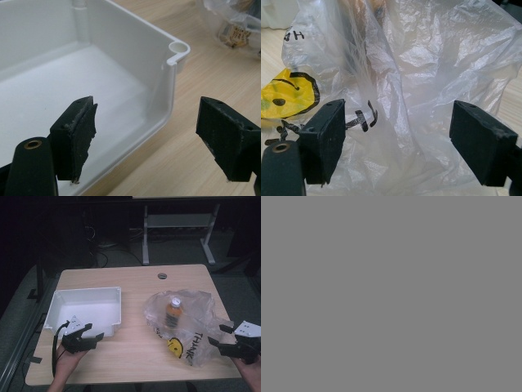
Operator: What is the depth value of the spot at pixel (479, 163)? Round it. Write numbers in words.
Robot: Eight centimetres.
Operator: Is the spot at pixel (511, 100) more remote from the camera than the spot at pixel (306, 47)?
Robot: Yes.
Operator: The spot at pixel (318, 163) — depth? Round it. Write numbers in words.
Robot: Seven centimetres.
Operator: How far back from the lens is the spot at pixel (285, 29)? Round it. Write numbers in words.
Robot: Thirty-four centimetres.
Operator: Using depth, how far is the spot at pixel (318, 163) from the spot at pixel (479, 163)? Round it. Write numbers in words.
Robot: Seven centimetres.
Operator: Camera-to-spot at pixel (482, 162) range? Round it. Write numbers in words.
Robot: Eight centimetres.
